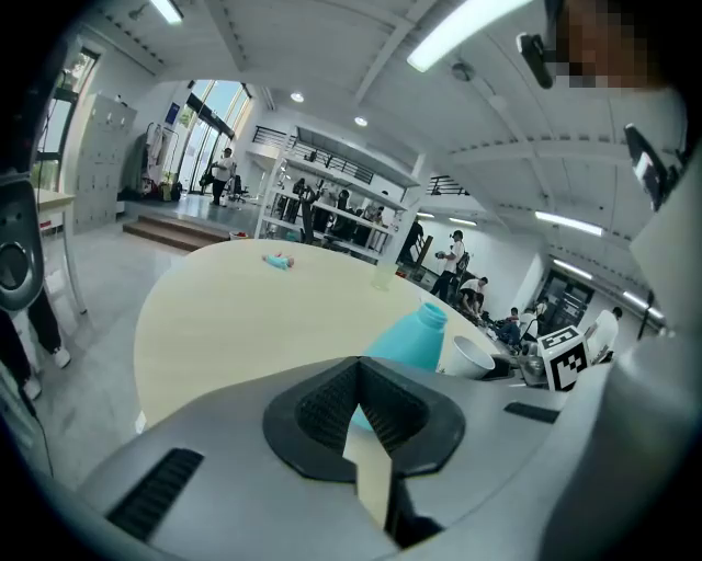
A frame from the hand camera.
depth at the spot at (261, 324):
0.23 m
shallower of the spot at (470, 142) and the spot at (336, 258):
The spot at (336, 258)
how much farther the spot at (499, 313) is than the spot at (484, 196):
0.73 m
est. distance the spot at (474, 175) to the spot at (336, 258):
3.70 m
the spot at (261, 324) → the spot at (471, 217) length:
6.02 m
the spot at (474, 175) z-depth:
2.59 m
